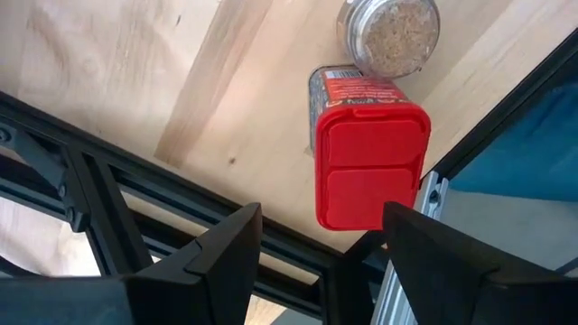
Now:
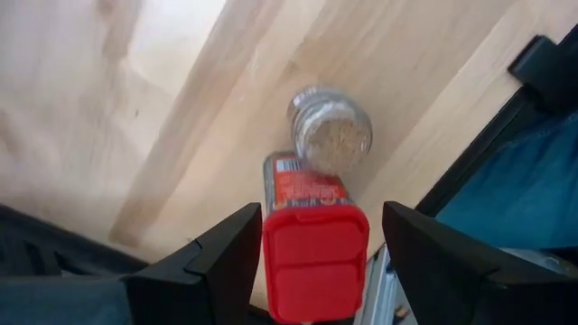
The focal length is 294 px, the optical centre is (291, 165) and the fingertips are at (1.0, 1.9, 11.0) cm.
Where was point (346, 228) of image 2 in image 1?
[407, 126]
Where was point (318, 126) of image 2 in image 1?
[380, 14]
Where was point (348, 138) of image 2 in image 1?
[413, 29]
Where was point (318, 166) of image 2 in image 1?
[376, 65]
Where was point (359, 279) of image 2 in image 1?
[414, 187]
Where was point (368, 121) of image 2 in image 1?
[437, 11]
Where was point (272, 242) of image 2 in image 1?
[325, 140]
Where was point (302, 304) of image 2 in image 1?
[351, 210]
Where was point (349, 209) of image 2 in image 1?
[411, 107]
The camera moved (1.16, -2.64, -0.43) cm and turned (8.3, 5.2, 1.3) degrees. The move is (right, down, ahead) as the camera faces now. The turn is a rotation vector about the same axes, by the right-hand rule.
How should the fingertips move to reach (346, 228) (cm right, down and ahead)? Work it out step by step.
Match in image 1: (407, 126)
Lens distortion: small
Corrected for the turn = (407, 126) rotated by (-8.3, -5.2, -1.3) degrees = (376, 167)
Shift in y = 167 - 228 = -61 px
Pixels from centre = 167 - 165 = 2 px
Depth = (focal length * move down - pixels from centre * move ahead) / shift = (294 * (-2.64) - 2 * (-0.43)) / (-61) = (-776.16 - (-0.86)) / (-61) = -775.3 / (-61) = 12.7 cm
Right of the camera = (x - centre x) * depth / focal length = (346 - 291) * 12.7 / 294 = 2.4 cm
Down from the camera = (y - centre y) * depth / focal length = (228 - 165) * 12.7 / 294 = 2.7 cm
Offset = (right, down, depth) - fingertips = (2.4, 2.7, 12.7) - (1.0, 1.9, 11.0) = (1.4, 0.8, 1.7) cm
If I closed now, would that point be between the fingertips? maybe
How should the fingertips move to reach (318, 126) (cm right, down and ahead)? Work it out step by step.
Match in image 1: (380, 14)
Lens distortion: small
Corrected for the turn = (380, 14) rotated by (-8.3, -5.2, -1.3) degrees = (345, 66)
Shift in y = 66 - 126 = -60 px
Pixels from centre = 66 - 165 = -99 px
Depth = (focal length * move down - pixels from centre * move ahead) / shift = (294 * (-2.64) - (-99) * (-0.43)) / (-60) = (-776.16 - 42.57) / (-60) = -818.73 / (-60) = 13.6 cm
Right of the camera = (x - centre x) * depth / focal length = (318 - 291) * 13.6 / 294 = 1.2 cm
Down from the camera = (y - centre y) * depth / focal length = (126 - 165) * 13.6 / 294 = -1.8 cm
Offset = (right, down, depth) - fingertips = (1.2, -1.8, 13.6) - (1.0, 1.9, 11.0) = (0.2, -3.7, 2.6) cm
If I closed now, would that point be between the fingertips? no
